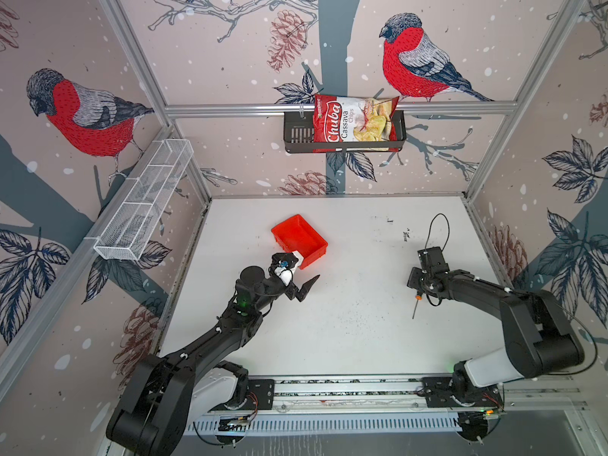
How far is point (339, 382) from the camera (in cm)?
78.0
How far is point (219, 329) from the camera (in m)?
0.564
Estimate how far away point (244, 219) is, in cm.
116.6
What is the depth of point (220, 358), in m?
0.540
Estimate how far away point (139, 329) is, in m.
0.836
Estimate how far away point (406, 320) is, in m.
0.888
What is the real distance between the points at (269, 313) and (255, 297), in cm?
11.8
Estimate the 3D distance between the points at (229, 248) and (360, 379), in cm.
64.5
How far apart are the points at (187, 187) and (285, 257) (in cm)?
70.7
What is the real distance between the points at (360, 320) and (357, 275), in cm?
15.9
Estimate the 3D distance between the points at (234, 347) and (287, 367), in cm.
28.9
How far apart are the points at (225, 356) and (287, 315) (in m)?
0.356
